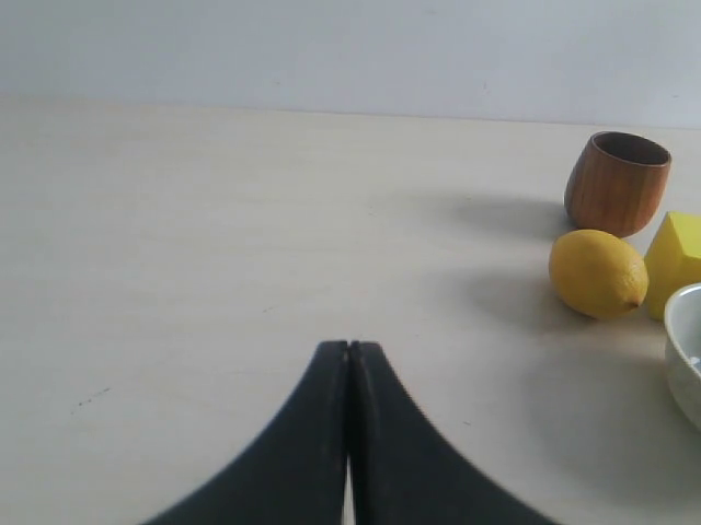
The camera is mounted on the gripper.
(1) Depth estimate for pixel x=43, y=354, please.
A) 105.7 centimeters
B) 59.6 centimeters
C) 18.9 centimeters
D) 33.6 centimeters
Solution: D
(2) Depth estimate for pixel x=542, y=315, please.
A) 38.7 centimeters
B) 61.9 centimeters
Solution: A
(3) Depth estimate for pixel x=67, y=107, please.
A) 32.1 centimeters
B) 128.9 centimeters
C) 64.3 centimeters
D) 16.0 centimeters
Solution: C
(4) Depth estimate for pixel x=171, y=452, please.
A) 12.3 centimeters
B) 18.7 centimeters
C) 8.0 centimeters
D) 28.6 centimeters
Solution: D
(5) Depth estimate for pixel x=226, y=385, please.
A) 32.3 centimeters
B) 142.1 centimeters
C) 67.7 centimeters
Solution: A
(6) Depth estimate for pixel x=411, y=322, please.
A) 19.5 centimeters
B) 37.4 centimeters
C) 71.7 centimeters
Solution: B
